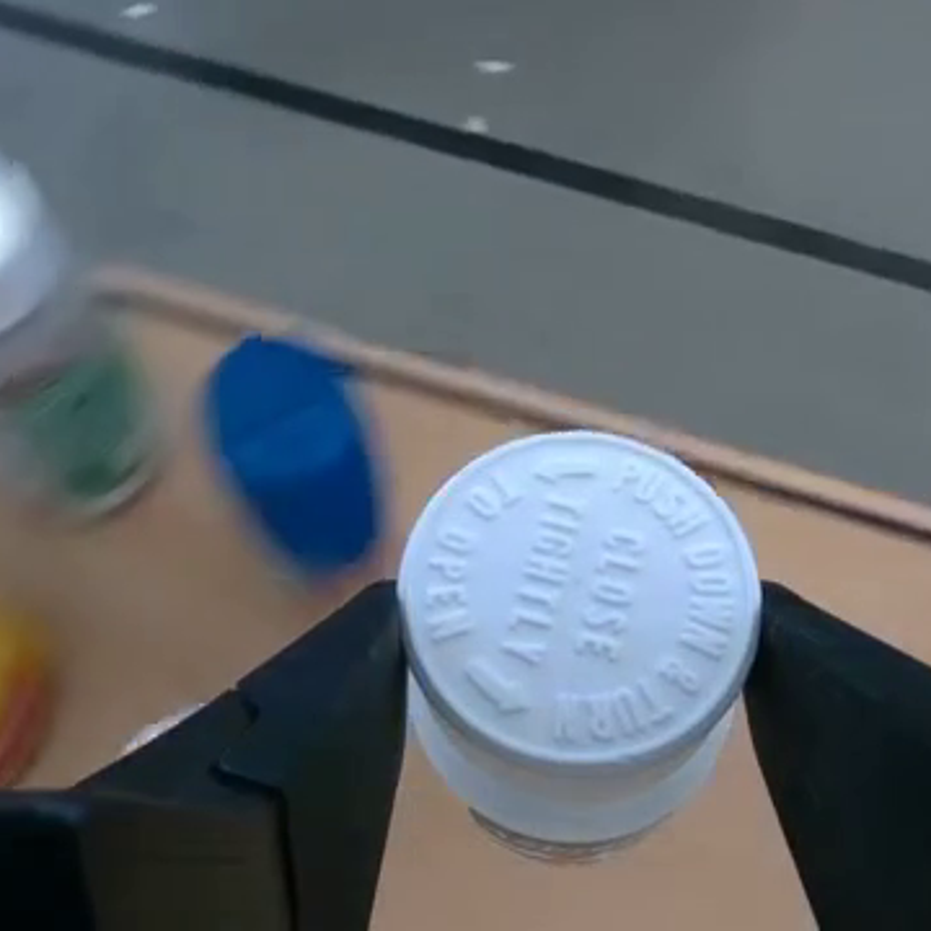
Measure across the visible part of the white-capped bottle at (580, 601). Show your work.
Actual size: about 5.6 cm
Edge pixels: (568, 434), (599, 849)
Size in pixels = sqrt((599 - 568)^2 + (849 - 434)^2) = 416 px
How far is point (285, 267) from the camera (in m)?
1.436
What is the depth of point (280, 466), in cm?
20.9
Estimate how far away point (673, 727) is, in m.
0.092
